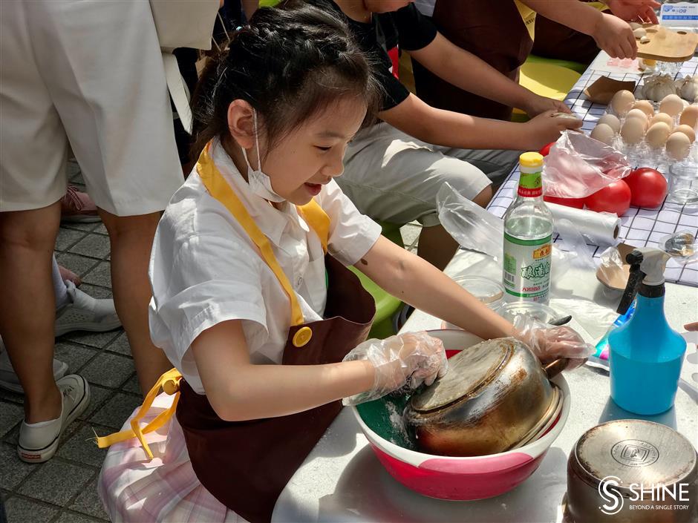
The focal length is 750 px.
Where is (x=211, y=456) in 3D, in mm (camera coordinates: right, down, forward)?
(-215, 305, 1168)

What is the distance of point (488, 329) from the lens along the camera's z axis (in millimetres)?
1296

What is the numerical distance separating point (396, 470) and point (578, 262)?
733 mm

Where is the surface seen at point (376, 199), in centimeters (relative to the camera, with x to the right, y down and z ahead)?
(9, -19, 231)

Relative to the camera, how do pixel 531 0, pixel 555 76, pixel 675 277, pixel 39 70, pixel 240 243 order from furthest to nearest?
pixel 555 76, pixel 531 0, pixel 39 70, pixel 675 277, pixel 240 243

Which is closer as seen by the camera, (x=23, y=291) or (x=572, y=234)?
(x=572, y=234)

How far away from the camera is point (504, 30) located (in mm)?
2576

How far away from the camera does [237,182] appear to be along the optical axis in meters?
1.25

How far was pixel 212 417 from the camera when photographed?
118 cm

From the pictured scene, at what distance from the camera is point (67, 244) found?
3.32 metres

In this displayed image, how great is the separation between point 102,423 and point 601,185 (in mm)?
1660

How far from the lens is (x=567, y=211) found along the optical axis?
1641 mm

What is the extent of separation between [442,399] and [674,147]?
48.4 inches

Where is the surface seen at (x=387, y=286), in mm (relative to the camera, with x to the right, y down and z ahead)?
(76, 50, 1479)

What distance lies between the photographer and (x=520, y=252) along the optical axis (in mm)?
1342

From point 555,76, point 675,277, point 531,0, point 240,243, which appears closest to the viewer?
point 240,243

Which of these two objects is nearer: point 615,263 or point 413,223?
point 615,263

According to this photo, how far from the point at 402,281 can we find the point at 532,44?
1632 mm

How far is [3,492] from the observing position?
2.16m

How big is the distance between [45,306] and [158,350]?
35 cm

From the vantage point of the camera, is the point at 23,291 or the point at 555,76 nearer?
the point at 23,291

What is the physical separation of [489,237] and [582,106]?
90cm

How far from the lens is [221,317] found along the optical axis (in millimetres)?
1062
